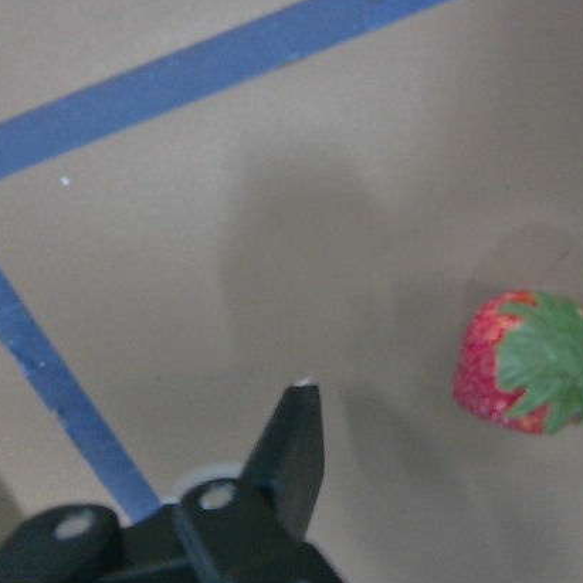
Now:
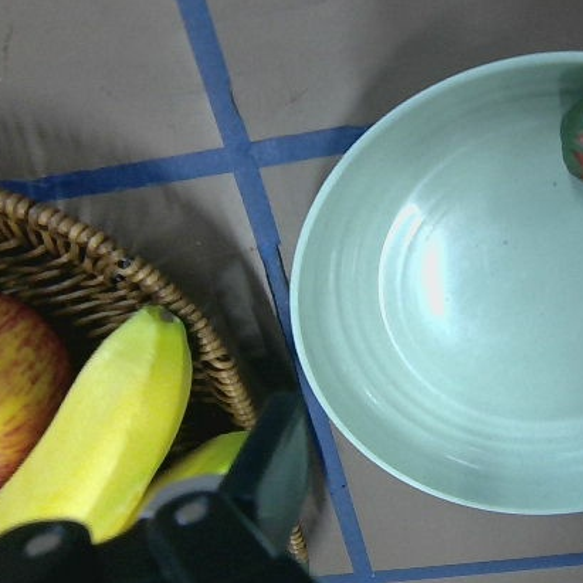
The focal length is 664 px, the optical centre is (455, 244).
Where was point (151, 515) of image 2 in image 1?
on the gripper
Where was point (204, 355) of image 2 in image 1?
out of view
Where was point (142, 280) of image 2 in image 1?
out of view
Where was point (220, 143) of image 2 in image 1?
out of view
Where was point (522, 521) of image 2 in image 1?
out of view
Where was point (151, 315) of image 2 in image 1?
out of view
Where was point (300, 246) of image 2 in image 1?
out of view
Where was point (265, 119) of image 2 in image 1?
out of view
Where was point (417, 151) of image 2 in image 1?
out of view
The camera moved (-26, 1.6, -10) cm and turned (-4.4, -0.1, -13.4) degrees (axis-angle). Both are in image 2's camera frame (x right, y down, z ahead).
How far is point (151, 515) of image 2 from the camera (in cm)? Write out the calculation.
In image 1: it moves with the camera, so can't triangulate
Estimated depth ≈ 9.8 cm
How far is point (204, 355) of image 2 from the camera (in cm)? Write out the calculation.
In image 1: out of view, so can't triangulate
Estimated depth ≈ 23.8 cm
